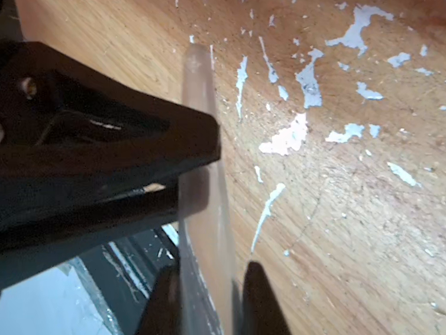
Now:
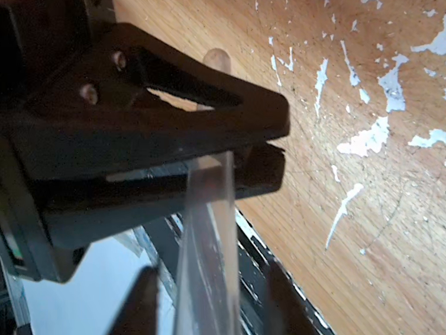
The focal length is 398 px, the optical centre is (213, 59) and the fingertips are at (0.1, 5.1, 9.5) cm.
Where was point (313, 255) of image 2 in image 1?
[239, 261]
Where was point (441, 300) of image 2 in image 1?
[361, 296]
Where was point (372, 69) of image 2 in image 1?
[290, 65]
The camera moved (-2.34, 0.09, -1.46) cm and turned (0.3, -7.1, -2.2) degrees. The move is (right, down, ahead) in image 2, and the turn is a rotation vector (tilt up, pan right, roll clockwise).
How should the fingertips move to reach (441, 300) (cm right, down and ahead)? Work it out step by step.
Same point in image 1: (361, 296)
Lens distortion: small
With the camera's turn undone = (361, 296) rotated by (-0.3, 7.1, 2.2) degrees = (411, 319)
Shift in x = 411 - 441 = -30 px
Pixels from centre = 411 - 213 = 198 px
Depth = (focal length · move right - pixels from centre · move ahead) / shift = (398 · (-2.34) - 198 · (-1.46)) / (-30) = (-931.32 - (-289.08)) / (-30) = -642.24 / (-30) = 21.4 cm
Right of the camera ≈ 12.3 cm
Down from the camera ≈ 12.1 cm
From the fingertips = (right, down, depth) - fingertips = (12.3, 12.1, 21.4) - (0.1, 5.1, 9.5) = (12.2, 7.0, 11.9) cm
Is that point where the fingertips would close? no
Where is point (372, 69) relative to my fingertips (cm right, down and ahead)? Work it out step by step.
Same point in image 1: (290, 65)
Lens distortion: small
With the camera's turn undone = (290, 65) rotated by (-0.3, 7.1, 2.2) degrees = (342, 71)
Shift in x = 342 - 372 = -30 px
Pixels from centre = 342 - 213 = 129 px
Depth = (focal length · move right - pixels from centre · move ahead) / shift = (398 · (-2.34) - 129 · (-1.46)) / (-30) = (-931.32 - (-188.34)) / (-30) = -742.98 / (-30) = 24.8 cm
Right of the camera = (x - centre x) · depth / focal length = (372 - 213) · 24.8 / 398 = 9.9 cm
Down from the camera = (y - centre y) · depth / focal length = (69 - 59) · 24.8 / 398 = 0.6 cm
From the fingertips = (right, down, depth) - fingertips = (9.9, 0.6, 24.8) - (0.1, 5.1, 9.5) = (9.8, -4.5, 15.3) cm
Is that point where the fingertips would close? no
